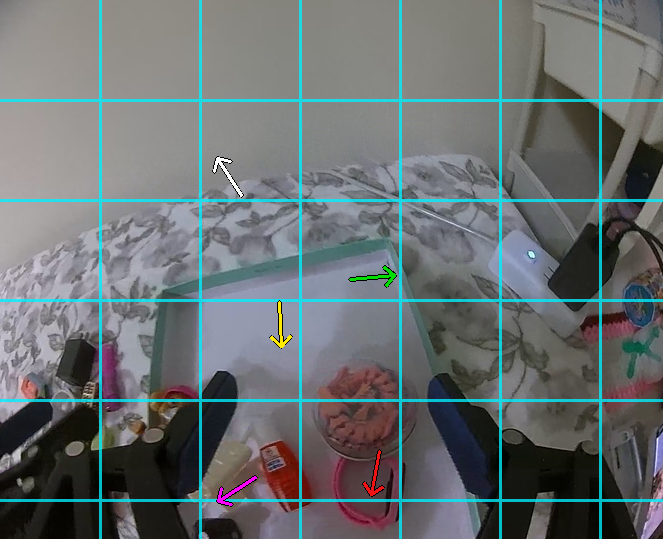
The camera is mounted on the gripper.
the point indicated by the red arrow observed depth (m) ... 0.164
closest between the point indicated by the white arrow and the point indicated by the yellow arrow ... point indicated by the yellow arrow
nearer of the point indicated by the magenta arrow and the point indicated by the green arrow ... point indicated by the magenta arrow
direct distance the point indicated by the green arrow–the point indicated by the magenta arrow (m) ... 0.241
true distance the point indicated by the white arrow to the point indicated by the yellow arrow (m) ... 0.289
